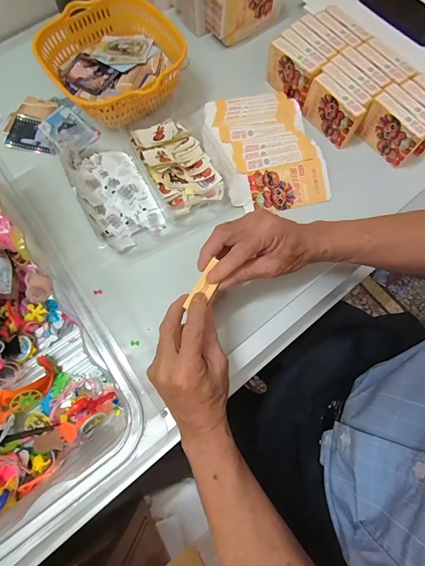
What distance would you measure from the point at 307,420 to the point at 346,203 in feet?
1.350

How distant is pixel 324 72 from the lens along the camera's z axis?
0.467 m

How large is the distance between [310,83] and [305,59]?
0.036 meters

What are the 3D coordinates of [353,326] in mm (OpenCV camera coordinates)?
(213, 66, 472)

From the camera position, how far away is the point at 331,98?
45.7cm

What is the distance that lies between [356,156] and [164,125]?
334 mm

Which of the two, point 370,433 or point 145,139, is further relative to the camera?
point 145,139

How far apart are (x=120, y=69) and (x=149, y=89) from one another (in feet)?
0.287

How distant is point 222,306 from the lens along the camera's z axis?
0.446m

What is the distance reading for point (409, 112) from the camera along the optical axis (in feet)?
1.468

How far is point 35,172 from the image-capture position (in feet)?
1.591

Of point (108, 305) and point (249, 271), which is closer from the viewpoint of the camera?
point (249, 271)

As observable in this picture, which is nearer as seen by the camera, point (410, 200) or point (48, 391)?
point (48, 391)

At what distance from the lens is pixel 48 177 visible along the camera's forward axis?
0.483 m

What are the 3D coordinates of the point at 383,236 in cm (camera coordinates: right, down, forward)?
(19.5, -5.4, 35.3)

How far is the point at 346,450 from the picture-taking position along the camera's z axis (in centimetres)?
30.6

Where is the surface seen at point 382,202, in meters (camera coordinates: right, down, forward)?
(0.321, -0.153, 0.586)

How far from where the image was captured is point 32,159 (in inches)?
19.27

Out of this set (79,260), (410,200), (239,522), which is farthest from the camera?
(410,200)

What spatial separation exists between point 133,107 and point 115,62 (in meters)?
0.090

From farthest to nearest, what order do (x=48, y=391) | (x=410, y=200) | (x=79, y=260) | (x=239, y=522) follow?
(x=410, y=200)
(x=79, y=260)
(x=48, y=391)
(x=239, y=522)

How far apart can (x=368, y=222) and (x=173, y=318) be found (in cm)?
25.6

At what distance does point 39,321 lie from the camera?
400 mm
